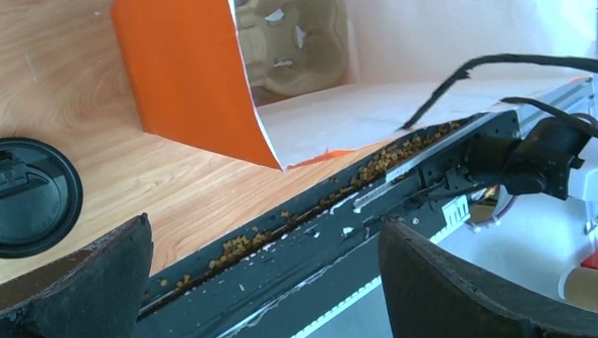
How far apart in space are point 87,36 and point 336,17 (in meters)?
0.233

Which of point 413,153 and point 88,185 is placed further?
point 413,153

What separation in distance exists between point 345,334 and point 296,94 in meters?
0.311

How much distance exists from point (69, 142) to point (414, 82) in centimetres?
29.6

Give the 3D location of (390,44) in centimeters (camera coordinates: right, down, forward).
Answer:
(8.1, -11.1, 39.6)

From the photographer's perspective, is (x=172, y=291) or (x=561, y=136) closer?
(x=172, y=291)

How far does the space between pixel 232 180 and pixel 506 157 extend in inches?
13.59

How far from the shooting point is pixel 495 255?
2.263 ft

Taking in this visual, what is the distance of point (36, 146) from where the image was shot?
1.053 ft

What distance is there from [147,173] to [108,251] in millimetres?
308

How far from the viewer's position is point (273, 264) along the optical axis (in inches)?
18.85

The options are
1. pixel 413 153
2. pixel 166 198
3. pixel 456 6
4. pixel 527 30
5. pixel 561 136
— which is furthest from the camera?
pixel 413 153

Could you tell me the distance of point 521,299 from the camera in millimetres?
84

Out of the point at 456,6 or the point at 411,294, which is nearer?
the point at 411,294

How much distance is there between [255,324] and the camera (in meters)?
0.469

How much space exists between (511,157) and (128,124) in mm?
435

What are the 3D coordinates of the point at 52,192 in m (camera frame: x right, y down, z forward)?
(-0.198, 0.019, 0.335)

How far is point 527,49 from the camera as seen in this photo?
0.940 ft

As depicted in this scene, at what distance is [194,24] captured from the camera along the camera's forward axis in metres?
0.191

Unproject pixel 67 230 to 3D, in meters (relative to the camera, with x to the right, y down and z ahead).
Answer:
(-0.187, 0.050, 0.337)

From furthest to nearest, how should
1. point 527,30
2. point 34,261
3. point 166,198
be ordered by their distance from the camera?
point 166,198
point 34,261
point 527,30

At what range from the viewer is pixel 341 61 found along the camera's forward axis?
0.446 metres

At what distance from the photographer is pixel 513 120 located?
659 mm
